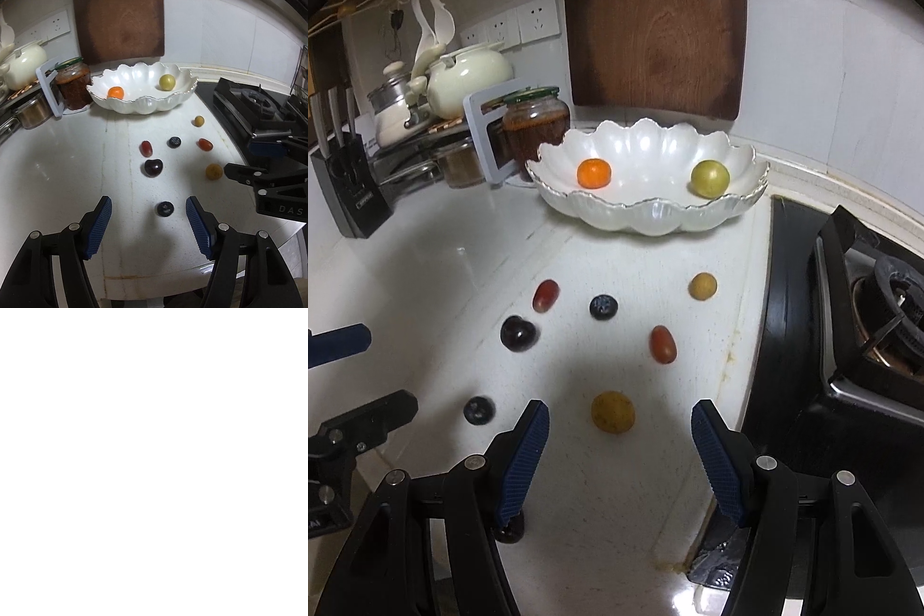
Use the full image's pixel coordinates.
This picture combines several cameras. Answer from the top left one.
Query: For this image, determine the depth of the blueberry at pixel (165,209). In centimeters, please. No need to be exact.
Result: 18 cm
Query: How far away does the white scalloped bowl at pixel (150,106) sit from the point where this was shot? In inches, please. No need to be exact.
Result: 11 in
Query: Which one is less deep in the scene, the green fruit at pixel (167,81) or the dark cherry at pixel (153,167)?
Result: the dark cherry
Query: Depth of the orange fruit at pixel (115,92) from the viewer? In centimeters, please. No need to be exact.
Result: 34 cm
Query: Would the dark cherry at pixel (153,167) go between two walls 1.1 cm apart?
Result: no
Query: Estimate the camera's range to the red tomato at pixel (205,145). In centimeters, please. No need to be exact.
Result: 25 cm
